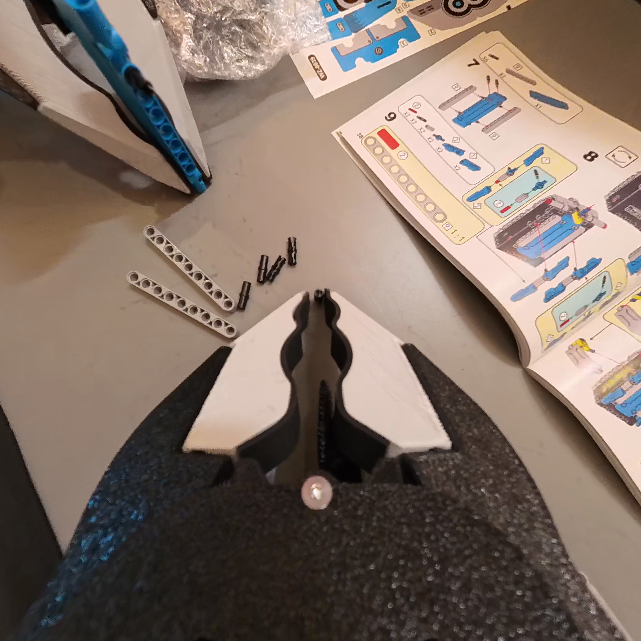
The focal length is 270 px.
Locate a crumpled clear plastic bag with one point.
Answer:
[229,34]

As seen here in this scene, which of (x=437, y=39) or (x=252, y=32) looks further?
(x=437, y=39)

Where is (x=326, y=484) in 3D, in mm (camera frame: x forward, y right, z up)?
(53, 1, -32)

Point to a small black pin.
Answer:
[319,294]

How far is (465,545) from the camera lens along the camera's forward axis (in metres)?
0.045

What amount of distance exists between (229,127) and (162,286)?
11.1cm

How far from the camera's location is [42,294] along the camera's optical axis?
0.524ft

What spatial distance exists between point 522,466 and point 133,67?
178 millimetres

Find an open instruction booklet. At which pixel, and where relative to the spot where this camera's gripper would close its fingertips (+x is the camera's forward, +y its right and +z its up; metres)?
(485, 194), offset (0.001, 0.095, 0.057)

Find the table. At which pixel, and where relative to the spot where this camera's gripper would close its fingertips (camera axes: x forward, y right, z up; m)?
(312,194), offset (0.015, -0.004, 0.063)

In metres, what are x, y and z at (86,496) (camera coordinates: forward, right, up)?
(0.145, -0.126, -0.095)

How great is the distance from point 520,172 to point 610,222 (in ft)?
0.167

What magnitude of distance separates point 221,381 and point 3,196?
0.213 meters

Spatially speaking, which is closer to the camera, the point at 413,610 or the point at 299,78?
the point at 413,610

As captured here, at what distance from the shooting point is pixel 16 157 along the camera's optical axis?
172mm

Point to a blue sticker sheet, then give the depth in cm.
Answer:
(364,45), 17.9 cm

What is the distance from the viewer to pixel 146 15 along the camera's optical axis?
0.383ft

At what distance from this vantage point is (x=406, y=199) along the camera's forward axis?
159mm

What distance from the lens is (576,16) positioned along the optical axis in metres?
0.179

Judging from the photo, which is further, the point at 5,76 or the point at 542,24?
the point at 542,24

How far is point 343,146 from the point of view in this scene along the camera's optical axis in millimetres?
170

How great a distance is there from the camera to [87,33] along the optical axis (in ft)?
0.298
